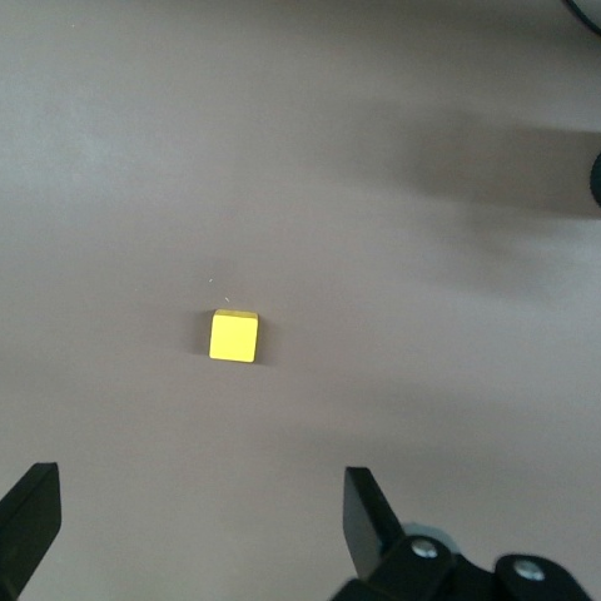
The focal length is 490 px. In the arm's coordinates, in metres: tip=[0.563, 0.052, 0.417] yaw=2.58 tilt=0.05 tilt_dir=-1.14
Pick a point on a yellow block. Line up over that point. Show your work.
Yellow block: at (233, 332)
Going straight down, the gripper lands at: (239, 326)
Gap right in the image ≈ -0.007 m
Gap up in the image ≈ -0.006 m
Image right, in the arm's axes = (cos(yaw), sin(yaw)) = (cos(2.58), sin(2.58)) = (-0.846, 0.533)
Image up, in the arm's axes = (-sin(yaw), cos(yaw)) = (-0.533, -0.846)
Move = gap right × image right + gap up × image up = -0.007 × (-0.846, 0.533) + (-0.006) × (-0.533, -0.846) = (0.009, 0.001) m
New position = tip + move = (0.563, 0.052) + (0.009, 0.001) = (0.572, 0.053) m
Length of the move = √(0.009² + 0.001²) = 0.009 m
Lined up already (within 0.02 m)? 0.009 < 0.02, so yes
